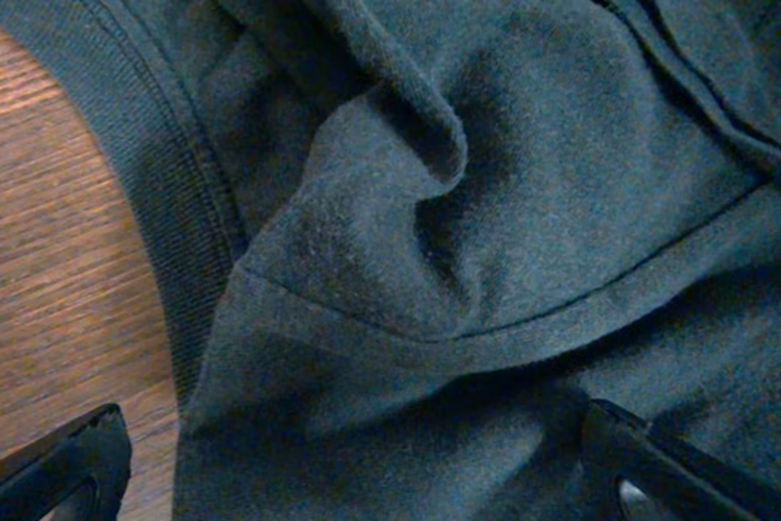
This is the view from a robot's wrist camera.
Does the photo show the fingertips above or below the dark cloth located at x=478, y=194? below
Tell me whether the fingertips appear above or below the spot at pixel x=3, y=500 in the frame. above
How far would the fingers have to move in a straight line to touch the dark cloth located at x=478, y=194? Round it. 2 in
